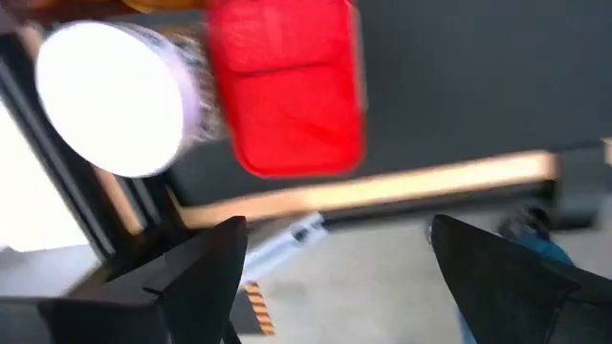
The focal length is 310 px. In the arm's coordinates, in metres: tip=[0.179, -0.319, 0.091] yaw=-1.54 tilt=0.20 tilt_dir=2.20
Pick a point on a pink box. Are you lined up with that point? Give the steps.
Pink box: at (286, 86)
Where the gripper would land: (351, 136)
Error right in the picture ≈ -0.022 m
Error up in the picture ≈ 0.046 m
Picture right, in the arm's axes = (cos(yaw), sin(yaw)) = (cos(-1.54), sin(-1.54)) = (0.031, -1.000)
Picture up, in the arm's axes = (-sin(yaw), cos(yaw)) = (1.000, 0.031)
Move = error right · picture right + error up · picture up = -0.022 · (0.031, -1.000) + 0.046 · (1.000, 0.031) = (0.045, 0.023) m
Goal = tip + move = (0.179, -0.319) + (0.045, 0.023) = (0.224, -0.296) m
Distance to move = √(0.045² + 0.023²) = 0.051 m
Lined up (within 0.02 m)? 0.051 ≥ 0.02, so no
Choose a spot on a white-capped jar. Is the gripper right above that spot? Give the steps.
White-capped jar: at (109, 100)
Where the gripper would land: (351, 136)
Error right in the picture ≈ -0.069 m
Error up in the picture ≈ 0.045 m
Picture right, in the arm's axes = (cos(yaw), sin(yaw)) = (cos(-1.54), sin(-1.54)) = (0.031, -1.000)
Picture up, in the arm's axes = (-sin(yaw), cos(yaw)) = (1.000, 0.031)
Move = error right · picture right + error up · picture up = -0.069 · (0.031, -1.000) + 0.045 · (1.000, 0.031) = (0.043, 0.070) m
Goal = tip + move = (0.179, -0.319) + (0.043, 0.070) = (0.222, -0.249) m
Distance to move = √(0.043² + 0.070²) = 0.082 m
Lined up (within 0.02 m)? 0.082 ≥ 0.02, so no
